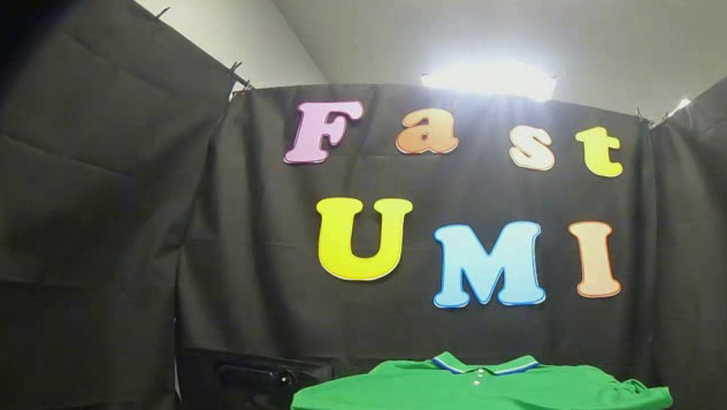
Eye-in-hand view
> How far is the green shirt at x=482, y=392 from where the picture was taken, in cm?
Roughly 36.4 centimetres from the viewpoint.
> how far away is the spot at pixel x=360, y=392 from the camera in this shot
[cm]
The camera is 38.0 centimetres from the spot at pixel x=360, y=392.
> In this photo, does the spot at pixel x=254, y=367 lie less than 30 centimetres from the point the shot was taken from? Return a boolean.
False
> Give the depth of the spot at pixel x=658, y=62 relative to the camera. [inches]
Depth: 69.6 inches.
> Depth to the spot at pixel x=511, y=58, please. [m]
2.233 metres from the camera.
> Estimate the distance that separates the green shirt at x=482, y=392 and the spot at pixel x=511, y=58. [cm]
About 248.0 centimetres.
